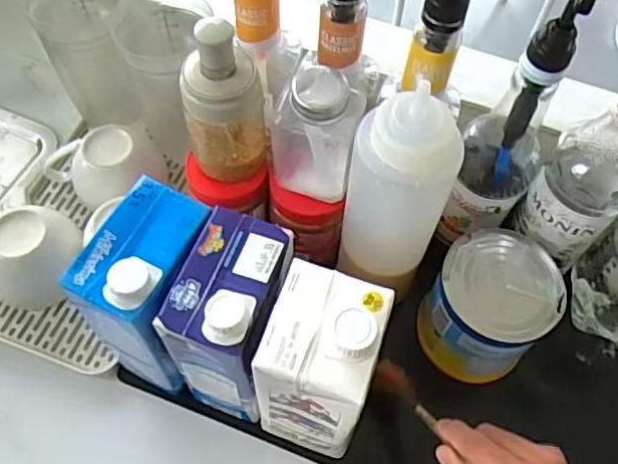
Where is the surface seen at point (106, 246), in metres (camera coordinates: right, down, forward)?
(-0.133, 0.009, 0.404)

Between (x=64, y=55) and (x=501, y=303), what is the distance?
1.474ft

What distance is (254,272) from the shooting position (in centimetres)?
39.5

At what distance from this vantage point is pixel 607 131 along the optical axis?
426 millimetres

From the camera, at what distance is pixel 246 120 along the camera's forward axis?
18.42 inches

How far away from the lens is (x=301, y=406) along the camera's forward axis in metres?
0.42

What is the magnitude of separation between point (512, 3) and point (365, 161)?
1728mm

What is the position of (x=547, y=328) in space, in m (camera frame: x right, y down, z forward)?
(0.187, 0.076, 0.471)

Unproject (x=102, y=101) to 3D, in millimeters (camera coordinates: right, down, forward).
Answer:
(-214, -136, 628)

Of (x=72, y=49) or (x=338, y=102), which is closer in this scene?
(x=338, y=102)

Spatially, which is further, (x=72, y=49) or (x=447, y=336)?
(x=72, y=49)

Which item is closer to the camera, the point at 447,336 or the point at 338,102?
the point at 338,102

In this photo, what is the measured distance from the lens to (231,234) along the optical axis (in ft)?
1.35

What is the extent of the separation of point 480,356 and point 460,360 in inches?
0.84

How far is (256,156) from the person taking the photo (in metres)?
0.50

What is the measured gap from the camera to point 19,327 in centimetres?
56.8

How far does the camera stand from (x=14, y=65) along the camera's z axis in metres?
0.70

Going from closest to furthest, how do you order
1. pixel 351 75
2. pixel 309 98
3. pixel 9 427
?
pixel 309 98, pixel 351 75, pixel 9 427

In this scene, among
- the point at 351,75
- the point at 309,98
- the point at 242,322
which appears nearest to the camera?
the point at 242,322

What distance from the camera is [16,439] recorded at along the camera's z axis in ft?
1.75

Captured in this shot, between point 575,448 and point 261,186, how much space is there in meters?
0.44

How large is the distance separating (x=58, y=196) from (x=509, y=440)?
482 mm

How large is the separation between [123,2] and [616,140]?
431mm
